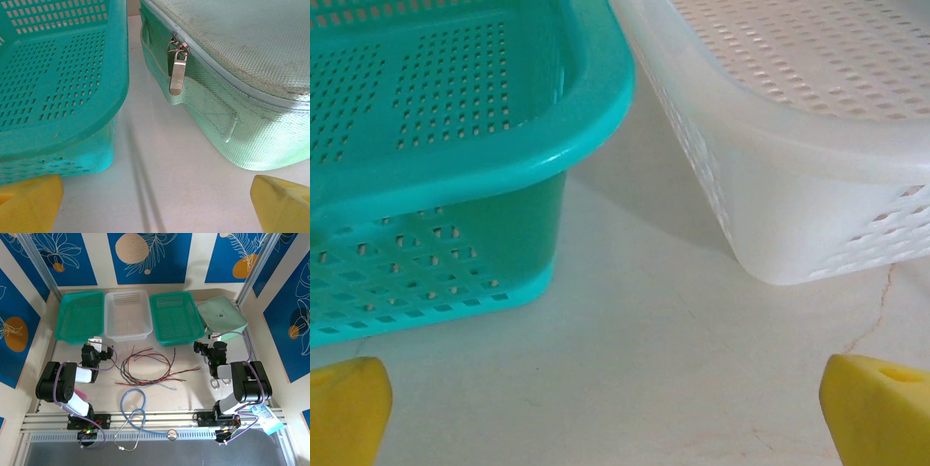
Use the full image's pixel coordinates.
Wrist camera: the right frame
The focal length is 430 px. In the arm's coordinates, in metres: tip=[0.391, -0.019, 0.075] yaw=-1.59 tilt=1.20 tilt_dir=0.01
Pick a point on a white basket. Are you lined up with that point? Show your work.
White basket: pixel (816, 119)
Spot straight below the gripper: (619, 456)
Error right in the image: about 0.042 m
Error up in the image: about 0.026 m
Image right, in the arm's axes = (cos(yaw), sin(yaw)) = (cos(-1.59), sin(-1.59)) = (-0.019, -1.000)
Image up, in the arm's axes = (-sin(yaw), cos(yaw)) = (1.000, -0.019)
Move = error right * image right + error up * image up = 0.042 * (-0.019, -1.000) + 0.026 * (1.000, -0.019) = (0.025, -0.042) m
Goal = tip + move = (0.391, -0.019) + (0.025, -0.042) = (0.416, -0.061) m
Distance to move = sqrt(0.025^2 + (-0.042)^2) = 0.049 m
Lined up (within 0.02 m)? 0.049 >= 0.02, so no
